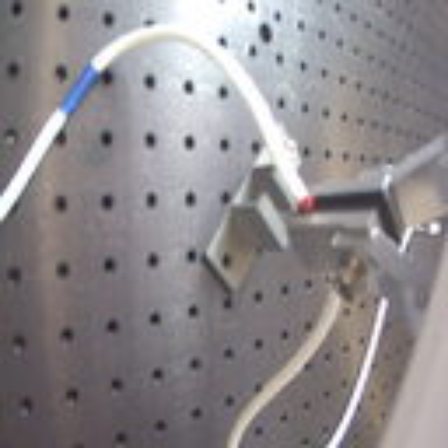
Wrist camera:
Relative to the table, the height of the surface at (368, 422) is 0.00m.
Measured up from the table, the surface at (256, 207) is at 0.03m.
